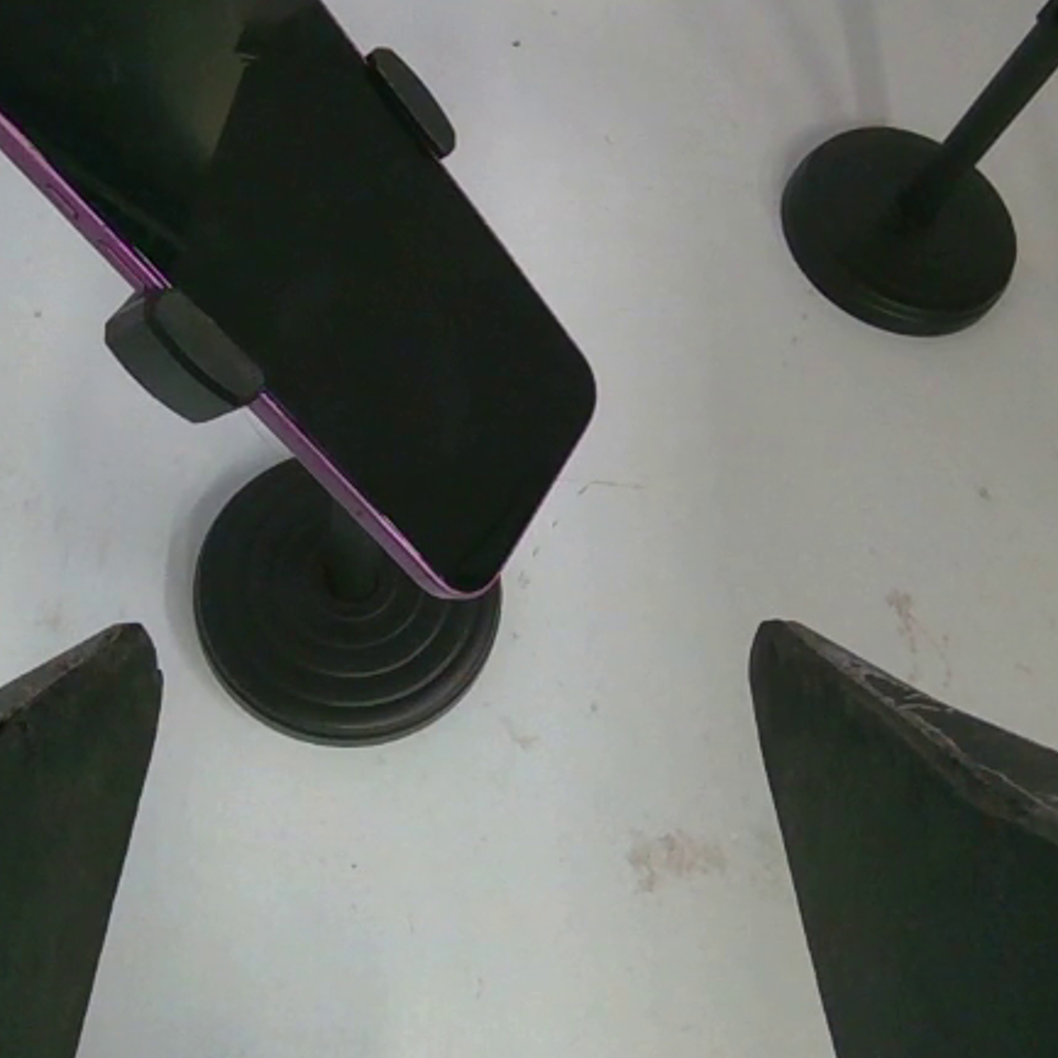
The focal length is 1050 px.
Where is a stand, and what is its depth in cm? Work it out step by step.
Position in the image: (348, 658)
Edge pixels: (204, 544), (455, 700)
Apparent span = √((455 - 204)² + (700 - 544)²) = 296 px
Physical span ≈ 10.7 cm
Depth = focal length × physical span / apparent span = 1050 × 10.7 / 296 = 38.0 cm
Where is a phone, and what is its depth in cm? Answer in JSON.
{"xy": [138, 47], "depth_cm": 18.1}
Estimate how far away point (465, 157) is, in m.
0.48
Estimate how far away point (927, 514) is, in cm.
44.6
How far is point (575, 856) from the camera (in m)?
0.37
